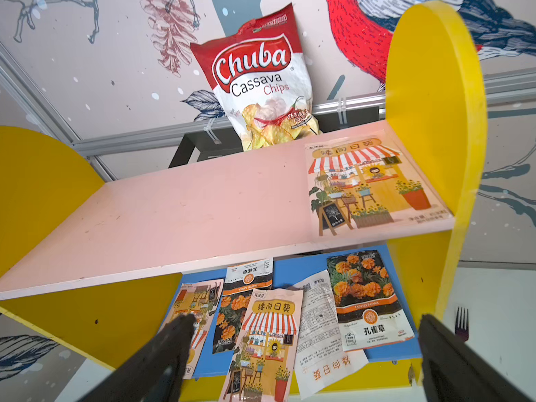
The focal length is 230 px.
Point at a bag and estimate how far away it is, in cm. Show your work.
Pixel: (252, 63)
Endpoints: (219, 102), (306, 68)
Apparent size = sqrt((306 - 219)^2 + (102 - 68)^2) = 93 px
Real size ≈ 15.8 cm
Depth = focal length * real size / apparent size = 230 * 15.8 / 93 = 39.1 cm
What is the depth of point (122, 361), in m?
0.386
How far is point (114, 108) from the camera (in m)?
0.565
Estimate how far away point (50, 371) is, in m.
0.594
